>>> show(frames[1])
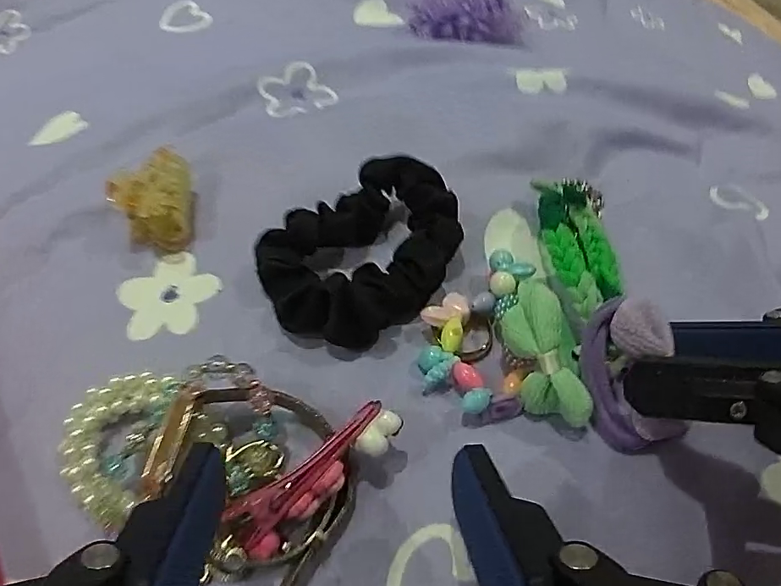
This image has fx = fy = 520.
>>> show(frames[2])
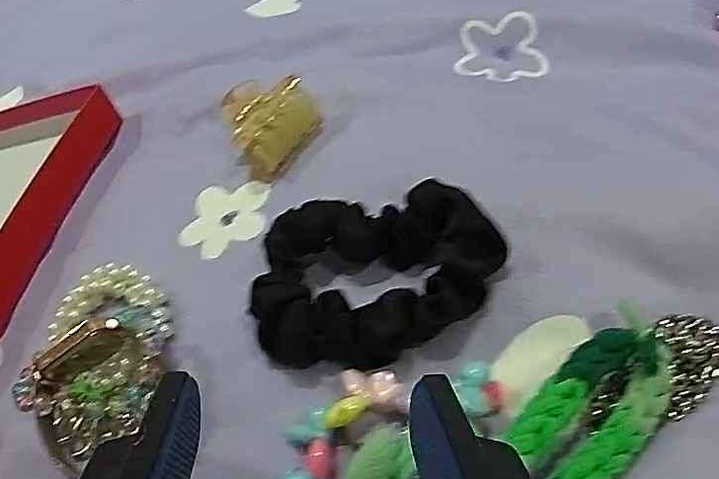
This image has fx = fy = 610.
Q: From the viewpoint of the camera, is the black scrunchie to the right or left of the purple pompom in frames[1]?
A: Left
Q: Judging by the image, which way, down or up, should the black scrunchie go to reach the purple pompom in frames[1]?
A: Up
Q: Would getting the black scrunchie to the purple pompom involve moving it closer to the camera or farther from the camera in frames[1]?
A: Farther
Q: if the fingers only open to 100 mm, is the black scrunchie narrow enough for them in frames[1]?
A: Yes
